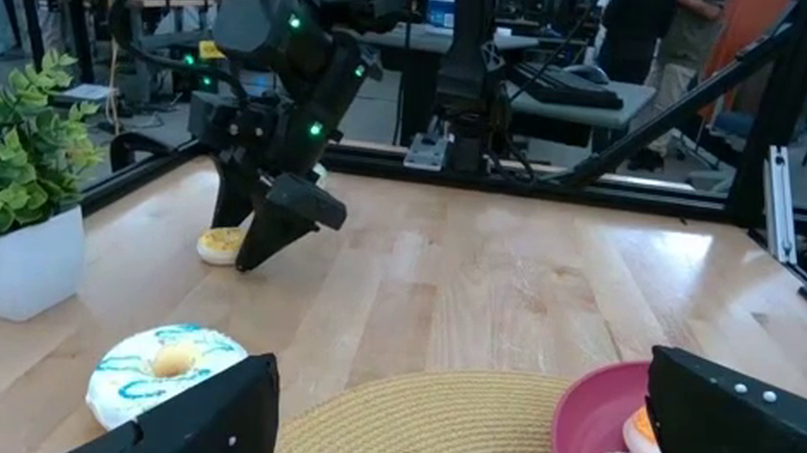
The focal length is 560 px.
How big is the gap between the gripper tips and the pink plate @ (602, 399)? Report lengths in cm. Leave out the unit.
27
